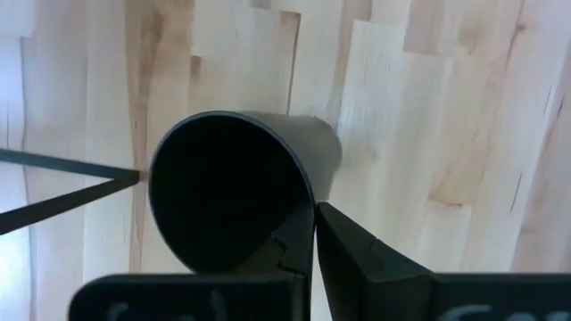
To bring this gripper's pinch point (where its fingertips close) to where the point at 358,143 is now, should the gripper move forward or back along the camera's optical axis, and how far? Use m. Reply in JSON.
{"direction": "forward", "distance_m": 0.141}

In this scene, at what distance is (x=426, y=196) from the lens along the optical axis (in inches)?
10.10

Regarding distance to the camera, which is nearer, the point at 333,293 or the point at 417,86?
the point at 333,293

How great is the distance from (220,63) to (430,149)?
0.19m

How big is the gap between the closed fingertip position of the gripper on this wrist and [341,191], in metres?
0.15

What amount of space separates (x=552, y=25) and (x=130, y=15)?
0.35 metres

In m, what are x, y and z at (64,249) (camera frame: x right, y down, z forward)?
(-0.212, 0.081, 0.271)

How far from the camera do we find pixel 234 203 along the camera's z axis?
16.9cm

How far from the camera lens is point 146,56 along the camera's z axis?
24.3 cm

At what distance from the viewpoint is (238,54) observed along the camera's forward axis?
0.24 metres

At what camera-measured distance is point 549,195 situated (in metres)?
0.25

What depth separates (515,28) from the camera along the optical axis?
23.4 cm

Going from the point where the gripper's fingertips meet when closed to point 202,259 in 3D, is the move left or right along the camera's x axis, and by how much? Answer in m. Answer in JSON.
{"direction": "left", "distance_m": 0.046}

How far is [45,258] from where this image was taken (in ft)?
0.90

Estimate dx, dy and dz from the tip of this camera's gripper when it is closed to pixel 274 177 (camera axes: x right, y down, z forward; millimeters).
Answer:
(-20, -8, 106)

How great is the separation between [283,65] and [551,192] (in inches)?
10.28

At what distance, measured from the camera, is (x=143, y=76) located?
0.805 feet

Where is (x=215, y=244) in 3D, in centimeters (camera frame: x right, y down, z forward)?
(-3.4, 3.8, 13.4)

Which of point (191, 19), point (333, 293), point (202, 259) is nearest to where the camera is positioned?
point (333, 293)

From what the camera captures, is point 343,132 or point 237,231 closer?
point 237,231

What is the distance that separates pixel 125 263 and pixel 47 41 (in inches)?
8.14

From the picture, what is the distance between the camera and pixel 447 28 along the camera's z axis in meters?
0.23

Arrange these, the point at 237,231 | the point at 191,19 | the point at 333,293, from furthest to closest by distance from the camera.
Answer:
the point at 191,19, the point at 237,231, the point at 333,293

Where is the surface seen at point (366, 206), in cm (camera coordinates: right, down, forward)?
(7.0, 3.9, 25.9)

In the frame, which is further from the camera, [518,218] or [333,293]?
[518,218]

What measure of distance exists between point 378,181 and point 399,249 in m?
0.07

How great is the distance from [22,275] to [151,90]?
0.727ft
